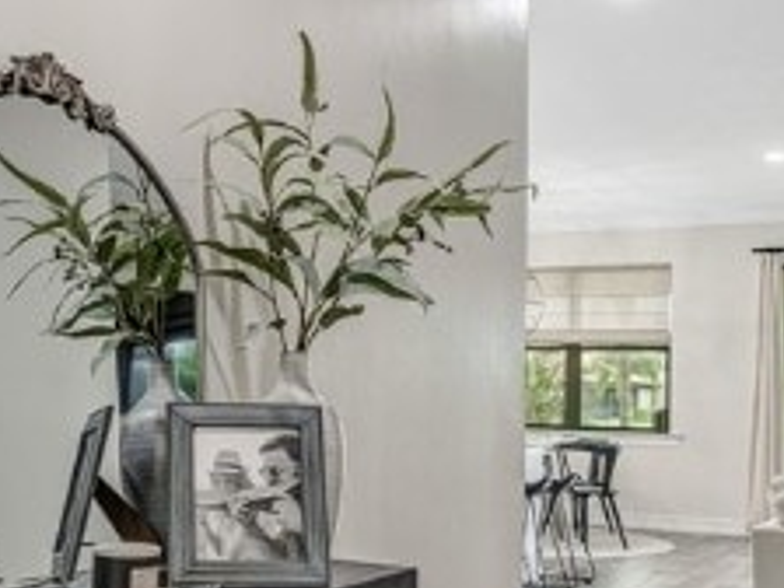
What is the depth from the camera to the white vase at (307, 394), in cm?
264.2
